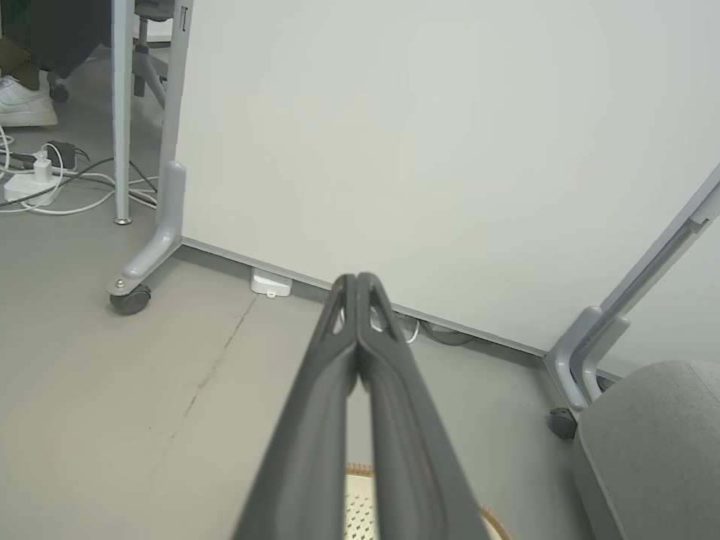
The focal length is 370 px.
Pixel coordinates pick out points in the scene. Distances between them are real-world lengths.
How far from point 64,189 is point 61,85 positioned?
0.758 meters

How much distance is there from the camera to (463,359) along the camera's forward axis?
90.7cm

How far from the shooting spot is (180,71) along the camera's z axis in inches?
24.87

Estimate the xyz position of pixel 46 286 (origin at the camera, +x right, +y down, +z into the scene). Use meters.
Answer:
(-0.590, 0.031, 0.684)

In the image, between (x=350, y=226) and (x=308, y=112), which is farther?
(x=350, y=226)

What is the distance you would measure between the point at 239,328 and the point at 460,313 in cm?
49.6

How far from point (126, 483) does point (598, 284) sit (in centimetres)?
92.6

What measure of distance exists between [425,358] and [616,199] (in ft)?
1.701

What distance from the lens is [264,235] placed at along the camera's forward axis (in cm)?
79.6

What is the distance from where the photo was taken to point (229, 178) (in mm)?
731

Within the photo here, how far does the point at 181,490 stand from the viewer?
500 millimetres

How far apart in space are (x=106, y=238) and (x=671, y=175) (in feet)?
3.898

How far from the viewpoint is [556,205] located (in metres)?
0.704

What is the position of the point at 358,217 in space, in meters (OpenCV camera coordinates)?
(-0.001, -0.110, 0.753)

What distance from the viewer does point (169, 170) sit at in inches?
28.38

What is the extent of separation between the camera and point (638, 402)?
0.572 metres

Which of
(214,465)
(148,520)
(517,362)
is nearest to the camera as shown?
(148,520)

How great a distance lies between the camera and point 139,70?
5.247ft

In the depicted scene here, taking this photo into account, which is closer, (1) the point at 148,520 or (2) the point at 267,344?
(1) the point at 148,520

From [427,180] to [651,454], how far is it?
1.843 feet

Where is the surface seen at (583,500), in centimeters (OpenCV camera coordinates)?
(39.0, 40.4, 62.8)

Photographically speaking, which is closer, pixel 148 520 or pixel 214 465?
pixel 148 520

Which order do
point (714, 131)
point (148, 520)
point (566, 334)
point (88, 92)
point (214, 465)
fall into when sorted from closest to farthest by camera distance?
point (148, 520)
point (214, 465)
point (714, 131)
point (566, 334)
point (88, 92)
